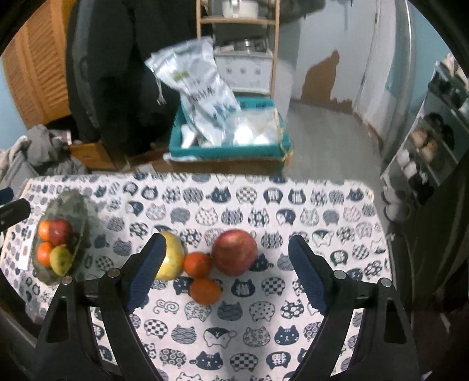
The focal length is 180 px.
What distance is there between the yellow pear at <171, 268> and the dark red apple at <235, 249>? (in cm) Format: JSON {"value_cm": 9.9}
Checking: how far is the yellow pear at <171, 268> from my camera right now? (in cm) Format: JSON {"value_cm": 24.2}
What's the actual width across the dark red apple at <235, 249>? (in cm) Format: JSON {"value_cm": 6.5}
